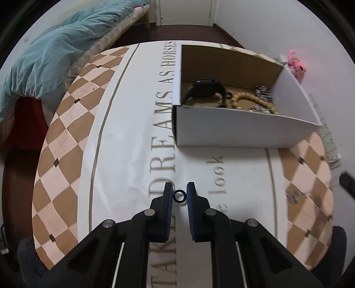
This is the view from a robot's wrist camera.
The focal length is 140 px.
(1) Along the viewing direction, how far away is the black watch at [207, 87] in cm?
Solution: 16.6
(2) the white tablecloth at [133, 137] further from lens than the point at [214, 111]
Reply YES or NO.
Solution: YES
(3) Could you estimate how far the open white cardboard box at [239, 130] is from the camera in cm?
Solution: 12.0
(4) depth check: the point at [183, 34] beyond the point at [165, 113]? Reply YES or NO.
Solution: YES
